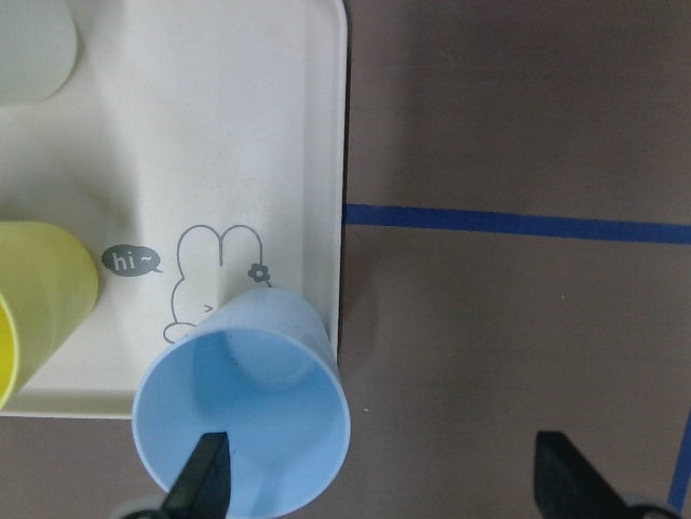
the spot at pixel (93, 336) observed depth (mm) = 258
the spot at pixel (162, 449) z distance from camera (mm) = 188
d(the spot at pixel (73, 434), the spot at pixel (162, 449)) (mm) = 118
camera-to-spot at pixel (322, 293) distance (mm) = 253
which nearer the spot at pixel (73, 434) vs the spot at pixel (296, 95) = spot at pixel (296, 95)
